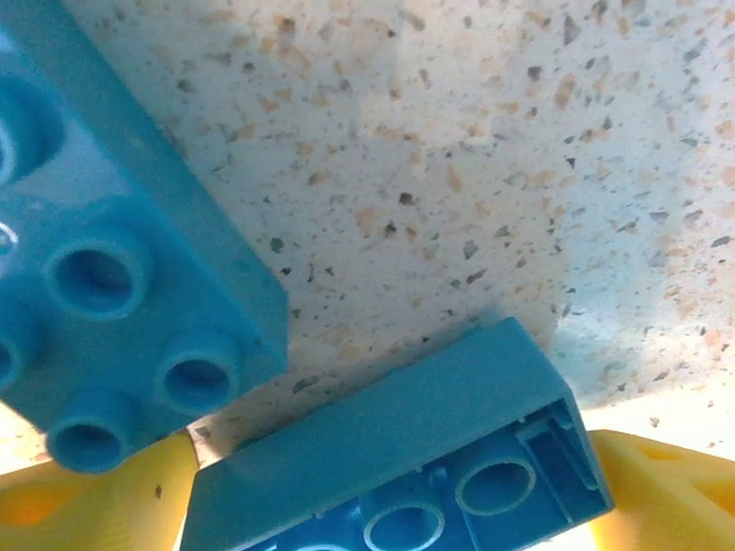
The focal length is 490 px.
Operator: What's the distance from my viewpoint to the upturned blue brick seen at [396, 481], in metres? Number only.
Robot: 0.078
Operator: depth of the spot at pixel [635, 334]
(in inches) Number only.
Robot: 3.7
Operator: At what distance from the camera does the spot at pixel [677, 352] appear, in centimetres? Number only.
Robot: 9.9
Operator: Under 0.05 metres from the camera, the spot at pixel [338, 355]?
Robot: no
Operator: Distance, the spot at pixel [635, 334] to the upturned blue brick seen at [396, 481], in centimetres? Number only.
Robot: 5.6
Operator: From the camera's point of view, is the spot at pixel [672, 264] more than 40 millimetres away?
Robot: yes
